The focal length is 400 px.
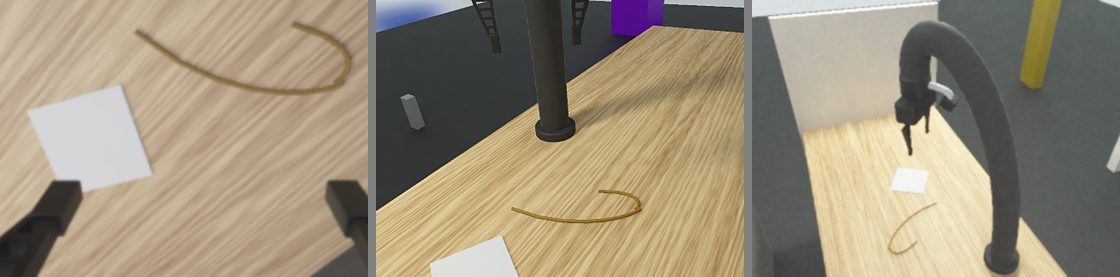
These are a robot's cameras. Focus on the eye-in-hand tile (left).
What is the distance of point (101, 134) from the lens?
0.419 meters

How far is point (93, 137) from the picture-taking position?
421mm

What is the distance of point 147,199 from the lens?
0.448 meters

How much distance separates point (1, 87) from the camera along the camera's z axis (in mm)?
410

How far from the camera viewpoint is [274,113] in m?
0.401

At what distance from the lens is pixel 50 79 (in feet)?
1.323

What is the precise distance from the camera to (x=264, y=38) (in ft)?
1.228

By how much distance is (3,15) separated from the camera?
1.256 feet
